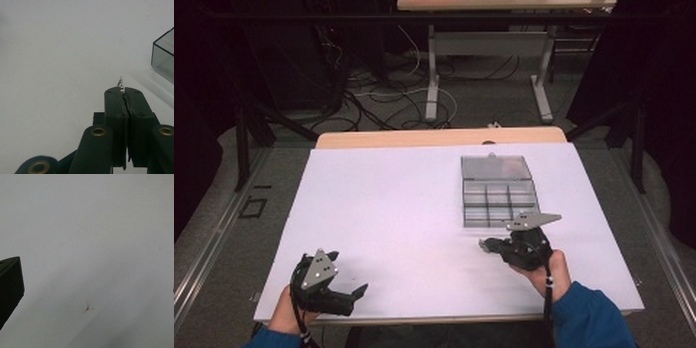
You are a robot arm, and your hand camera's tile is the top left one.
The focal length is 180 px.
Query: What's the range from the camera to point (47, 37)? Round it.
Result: 0.29 metres
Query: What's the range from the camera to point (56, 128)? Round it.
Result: 0.20 metres
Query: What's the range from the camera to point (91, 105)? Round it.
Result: 0.20 metres
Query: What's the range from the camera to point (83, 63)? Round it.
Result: 0.24 metres
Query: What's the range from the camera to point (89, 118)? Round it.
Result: 0.20 metres
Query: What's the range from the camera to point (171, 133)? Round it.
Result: 0.07 metres
